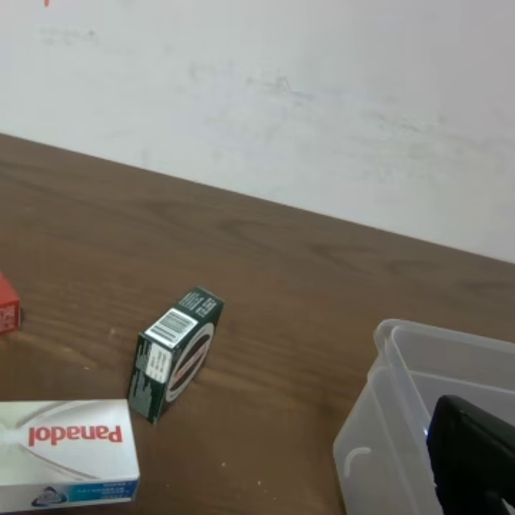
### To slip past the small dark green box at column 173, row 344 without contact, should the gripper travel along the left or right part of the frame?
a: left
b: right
b

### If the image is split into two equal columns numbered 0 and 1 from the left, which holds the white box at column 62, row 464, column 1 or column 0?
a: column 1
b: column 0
b

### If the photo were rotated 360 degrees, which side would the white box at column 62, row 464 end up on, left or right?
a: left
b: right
a

